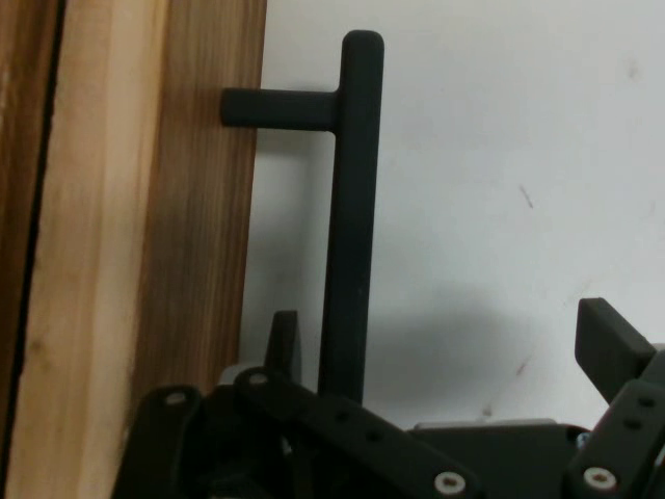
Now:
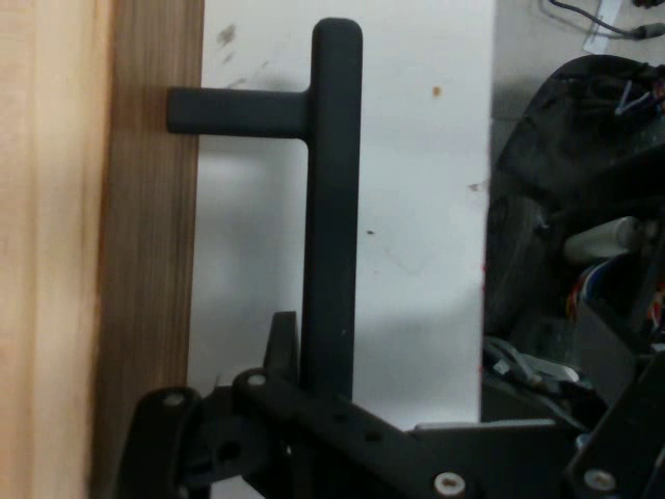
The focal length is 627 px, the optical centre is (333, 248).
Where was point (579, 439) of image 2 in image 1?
on the gripper
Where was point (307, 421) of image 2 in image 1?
on the gripper
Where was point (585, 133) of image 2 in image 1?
out of view
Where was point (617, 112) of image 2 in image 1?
out of view
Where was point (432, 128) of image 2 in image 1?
out of view
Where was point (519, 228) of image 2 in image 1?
out of view
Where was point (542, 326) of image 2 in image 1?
out of view
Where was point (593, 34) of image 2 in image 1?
out of view
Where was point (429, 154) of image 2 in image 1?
out of view
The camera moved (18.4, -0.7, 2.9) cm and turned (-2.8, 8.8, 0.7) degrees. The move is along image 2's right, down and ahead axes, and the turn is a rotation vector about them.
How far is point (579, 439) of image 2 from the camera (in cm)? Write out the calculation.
Same point in image 1: it moves with the camera, so can't triangulate
Estimated depth ≈ 11.5 cm
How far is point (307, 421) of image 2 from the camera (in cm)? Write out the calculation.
Same point in image 1: it moves with the camera, so can't triangulate
Estimated depth ≈ 11.4 cm
